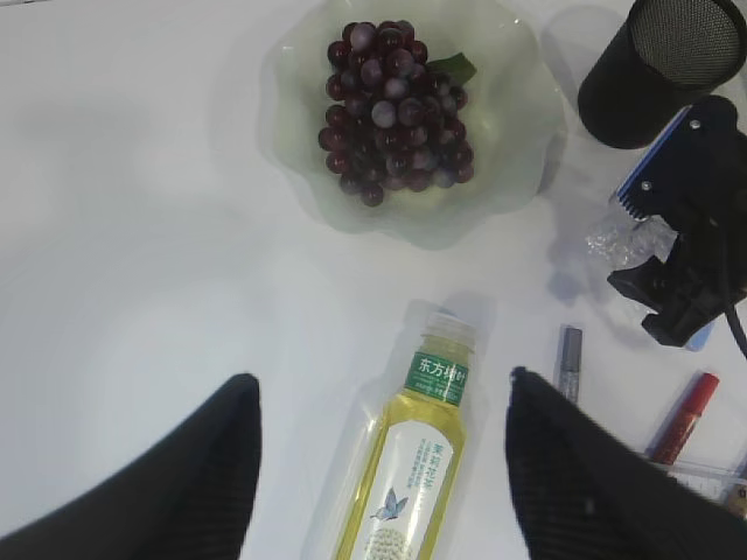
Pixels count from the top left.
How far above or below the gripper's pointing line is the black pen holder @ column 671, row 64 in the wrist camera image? Up by 2.2 inches
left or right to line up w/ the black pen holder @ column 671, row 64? Right
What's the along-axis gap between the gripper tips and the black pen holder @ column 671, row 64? 12.6 inches
